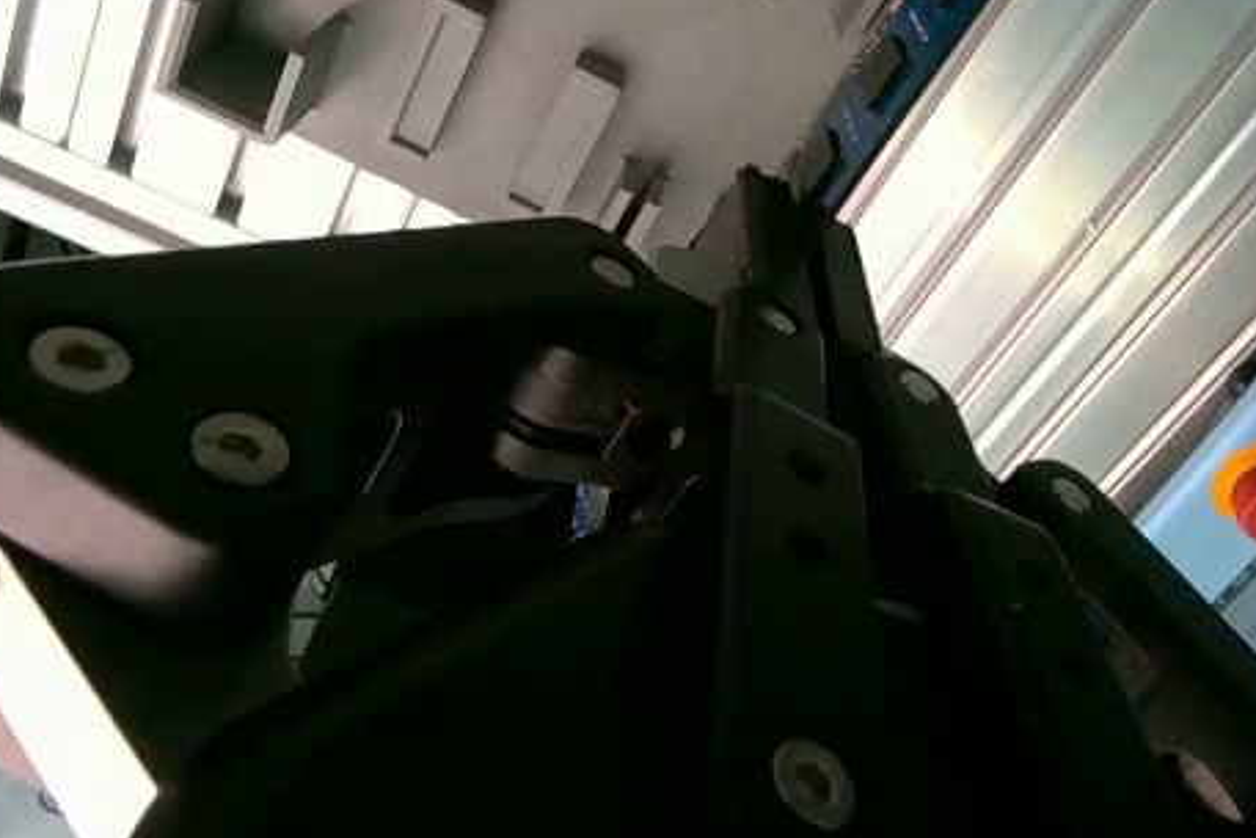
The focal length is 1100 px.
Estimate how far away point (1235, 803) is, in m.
0.101
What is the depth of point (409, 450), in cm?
10.3
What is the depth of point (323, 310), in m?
0.092
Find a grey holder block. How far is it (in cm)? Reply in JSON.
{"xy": [257, 84], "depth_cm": 34.8}
